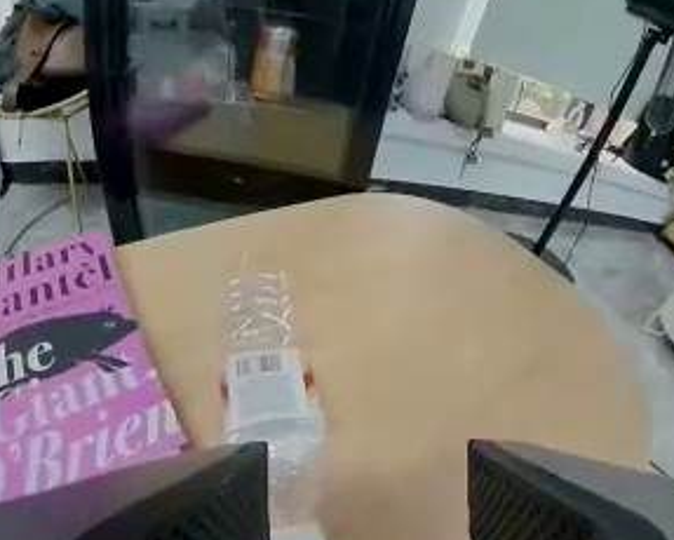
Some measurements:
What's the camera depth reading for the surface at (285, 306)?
34.3 cm.
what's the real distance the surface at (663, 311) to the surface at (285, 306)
157.3 cm.
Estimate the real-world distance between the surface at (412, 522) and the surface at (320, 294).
22.4 cm.
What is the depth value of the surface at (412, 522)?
20.8 cm.
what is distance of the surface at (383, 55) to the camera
42.1 cm.
